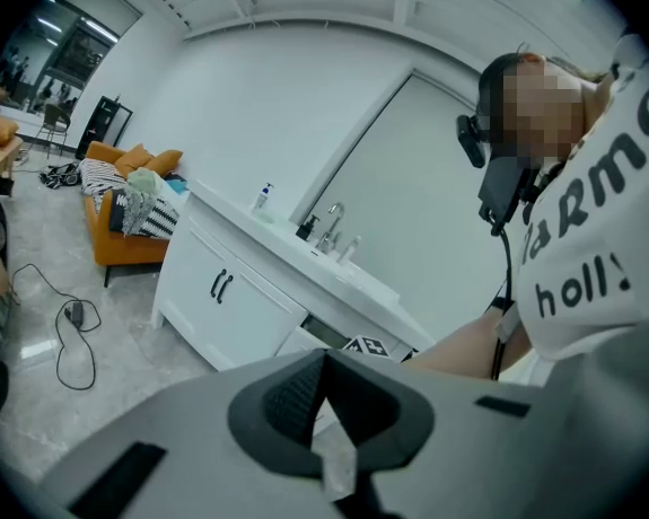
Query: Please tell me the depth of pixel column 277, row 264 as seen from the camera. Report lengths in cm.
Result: The camera is 51.6cm from pixel column 277, row 264.
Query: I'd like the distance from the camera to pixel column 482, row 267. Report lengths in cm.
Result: Close to 99.1cm.
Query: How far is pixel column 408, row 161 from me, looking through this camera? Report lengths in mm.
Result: 1031mm from the camera.
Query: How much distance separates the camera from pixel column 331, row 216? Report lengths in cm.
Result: Around 113.3cm.
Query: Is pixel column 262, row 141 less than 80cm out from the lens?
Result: No
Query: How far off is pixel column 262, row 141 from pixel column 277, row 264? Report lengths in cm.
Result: I'd say 99.8cm.
